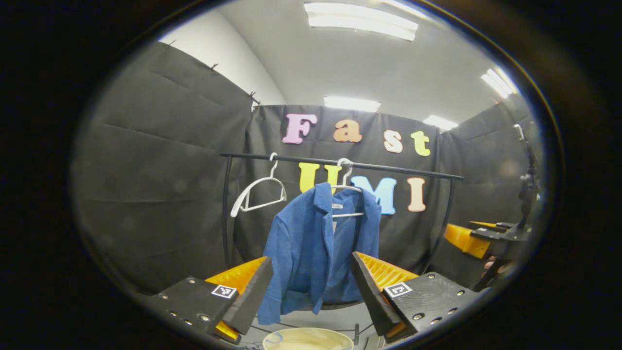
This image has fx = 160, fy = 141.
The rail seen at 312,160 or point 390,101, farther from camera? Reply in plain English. That would be point 390,101.
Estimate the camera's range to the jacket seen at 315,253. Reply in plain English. About 0.38 meters.
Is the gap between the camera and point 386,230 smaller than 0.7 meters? no
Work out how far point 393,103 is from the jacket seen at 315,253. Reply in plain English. It comes to 3.75 meters.
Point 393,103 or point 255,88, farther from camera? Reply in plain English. That's point 393,103.
